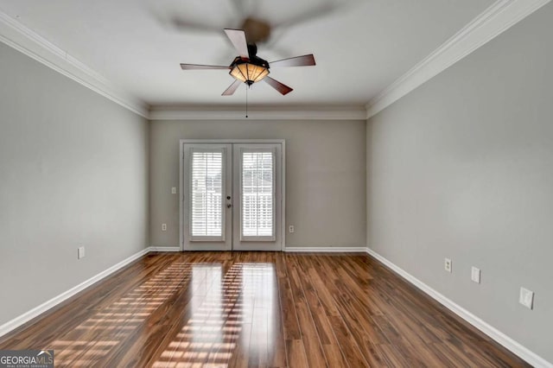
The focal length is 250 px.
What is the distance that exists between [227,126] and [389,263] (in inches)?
142

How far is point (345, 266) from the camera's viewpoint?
12.8ft

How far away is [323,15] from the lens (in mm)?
2158

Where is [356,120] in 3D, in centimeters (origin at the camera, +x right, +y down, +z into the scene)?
(149, -118, 474)

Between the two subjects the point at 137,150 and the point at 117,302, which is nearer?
the point at 117,302

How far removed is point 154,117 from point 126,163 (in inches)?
45.6

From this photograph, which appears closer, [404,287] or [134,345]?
[134,345]

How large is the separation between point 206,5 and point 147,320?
278 centimetres

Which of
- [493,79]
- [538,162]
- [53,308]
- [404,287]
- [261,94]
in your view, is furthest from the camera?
[261,94]

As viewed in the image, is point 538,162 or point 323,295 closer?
point 538,162

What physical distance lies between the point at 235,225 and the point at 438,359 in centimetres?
350

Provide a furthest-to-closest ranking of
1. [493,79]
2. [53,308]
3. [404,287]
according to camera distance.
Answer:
1. [404,287]
2. [53,308]
3. [493,79]

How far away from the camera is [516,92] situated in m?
1.92

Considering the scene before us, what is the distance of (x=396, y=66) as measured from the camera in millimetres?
3111

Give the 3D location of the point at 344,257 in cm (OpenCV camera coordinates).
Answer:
(117, 127, 438)

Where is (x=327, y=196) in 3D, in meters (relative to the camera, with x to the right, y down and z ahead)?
(0.95, 0.23, 4.72)

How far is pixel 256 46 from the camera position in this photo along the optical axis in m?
2.57

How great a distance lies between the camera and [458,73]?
2.51 m

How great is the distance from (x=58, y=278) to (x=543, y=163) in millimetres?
4377

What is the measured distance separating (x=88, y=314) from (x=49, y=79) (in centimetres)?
241

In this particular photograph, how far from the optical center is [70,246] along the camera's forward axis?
2.85m

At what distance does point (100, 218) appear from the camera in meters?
3.38

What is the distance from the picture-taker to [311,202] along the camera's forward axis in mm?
4723
